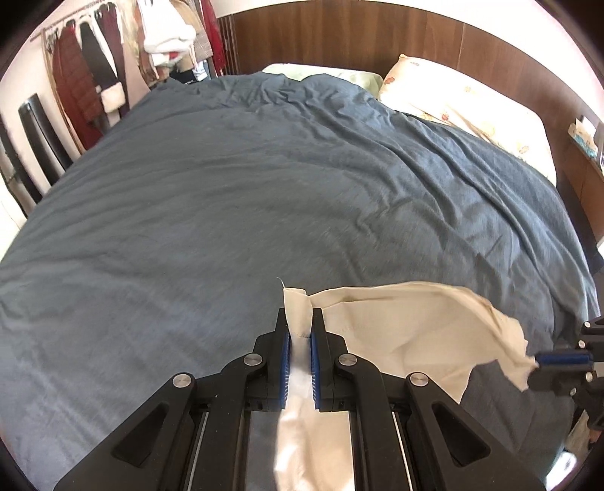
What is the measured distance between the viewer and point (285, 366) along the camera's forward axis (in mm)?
80

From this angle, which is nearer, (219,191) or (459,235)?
(459,235)

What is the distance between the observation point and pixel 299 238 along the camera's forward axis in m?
0.33

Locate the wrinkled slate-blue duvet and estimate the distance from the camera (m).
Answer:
(264, 181), 0.407 m

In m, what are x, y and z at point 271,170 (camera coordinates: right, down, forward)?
(-0.053, -0.167, 0.426)

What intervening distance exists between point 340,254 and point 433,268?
14.1cm

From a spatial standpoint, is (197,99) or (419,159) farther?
(197,99)

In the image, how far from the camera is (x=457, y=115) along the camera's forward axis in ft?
1.54

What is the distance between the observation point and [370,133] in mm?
479

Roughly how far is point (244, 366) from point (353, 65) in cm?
118.8

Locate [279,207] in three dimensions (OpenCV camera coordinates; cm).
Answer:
(-3.2, -8.1, 36.9)

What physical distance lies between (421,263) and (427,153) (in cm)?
31.9

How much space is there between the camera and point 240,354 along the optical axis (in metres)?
0.24

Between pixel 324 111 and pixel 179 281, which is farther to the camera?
pixel 324 111

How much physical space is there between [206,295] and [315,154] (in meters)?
0.35

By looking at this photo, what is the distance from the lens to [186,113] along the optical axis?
0.65 m

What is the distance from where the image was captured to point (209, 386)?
0.222 ft

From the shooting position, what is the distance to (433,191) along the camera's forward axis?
1.248 feet
